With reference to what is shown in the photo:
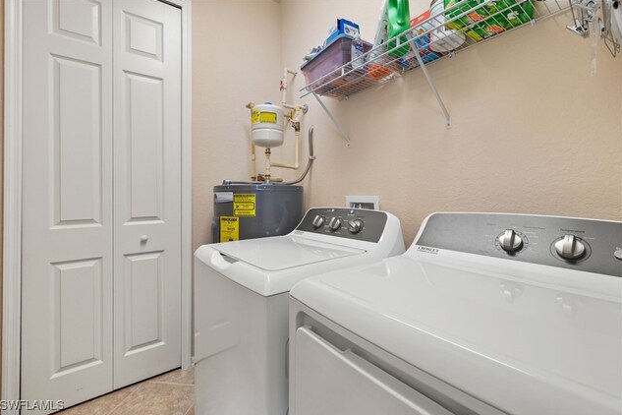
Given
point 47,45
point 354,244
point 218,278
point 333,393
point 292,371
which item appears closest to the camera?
point 333,393

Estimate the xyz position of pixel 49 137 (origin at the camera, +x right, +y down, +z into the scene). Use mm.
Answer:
(-1249, -336, 1386)

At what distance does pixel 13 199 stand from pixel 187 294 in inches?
36.7

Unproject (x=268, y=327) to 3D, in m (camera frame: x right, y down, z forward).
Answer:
(-0.10, 0.30, 0.71)

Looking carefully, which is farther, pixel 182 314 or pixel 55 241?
pixel 182 314

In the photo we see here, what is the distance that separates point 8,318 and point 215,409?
1.11 metres

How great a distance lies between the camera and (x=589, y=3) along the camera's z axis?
0.64 meters

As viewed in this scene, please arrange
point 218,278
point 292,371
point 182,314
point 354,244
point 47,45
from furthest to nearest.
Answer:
point 182,314 → point 47,45 → point 354,244 → point 218,278 → point 292,371

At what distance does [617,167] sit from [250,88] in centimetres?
190

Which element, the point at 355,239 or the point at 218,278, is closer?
the point at 218,278

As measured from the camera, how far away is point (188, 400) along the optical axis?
4.89ft

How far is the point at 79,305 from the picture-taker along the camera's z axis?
57.7 inches

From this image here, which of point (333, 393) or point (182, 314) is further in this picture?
point (182, 314)

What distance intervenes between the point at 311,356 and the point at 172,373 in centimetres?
153

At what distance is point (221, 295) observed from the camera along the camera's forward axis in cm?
90

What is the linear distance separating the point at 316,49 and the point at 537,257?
131 centimetres

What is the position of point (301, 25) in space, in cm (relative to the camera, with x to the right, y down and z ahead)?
(-7, -122, 194)

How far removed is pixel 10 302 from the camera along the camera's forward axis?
51.5 inches

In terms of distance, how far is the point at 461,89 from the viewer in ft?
3.67

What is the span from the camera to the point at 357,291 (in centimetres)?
59

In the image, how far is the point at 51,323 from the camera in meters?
1.41

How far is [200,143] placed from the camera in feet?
6.01

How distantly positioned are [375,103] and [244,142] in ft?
3.12
